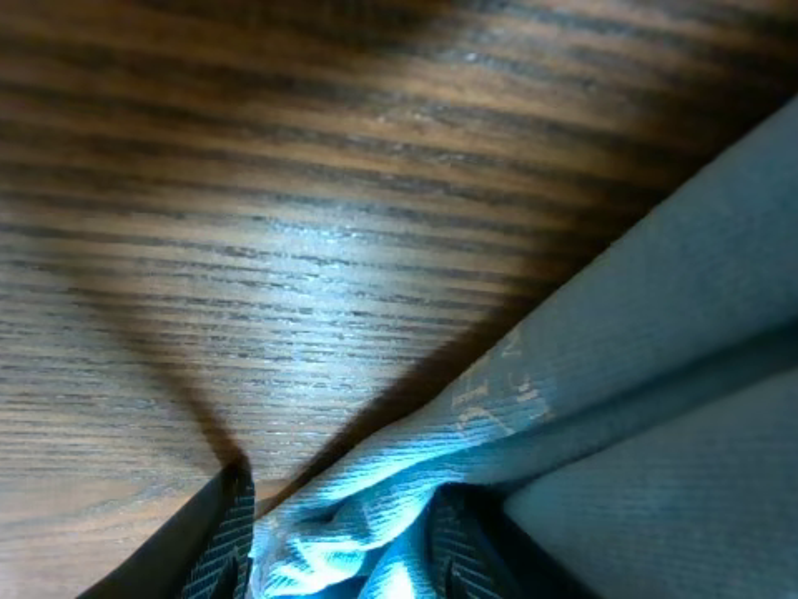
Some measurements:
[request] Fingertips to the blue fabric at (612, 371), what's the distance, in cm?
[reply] 5 cm.
